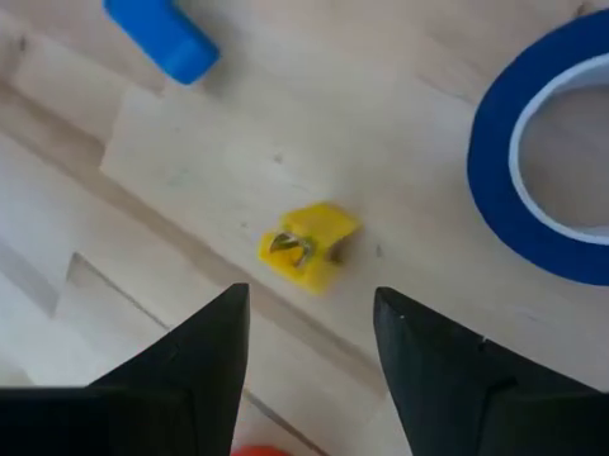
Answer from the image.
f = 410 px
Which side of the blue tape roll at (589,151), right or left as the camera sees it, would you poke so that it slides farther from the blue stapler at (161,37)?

Left.

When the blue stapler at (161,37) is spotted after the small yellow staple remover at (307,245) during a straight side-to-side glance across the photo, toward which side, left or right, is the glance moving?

Left.

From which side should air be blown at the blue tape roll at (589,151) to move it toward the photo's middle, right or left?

Right.

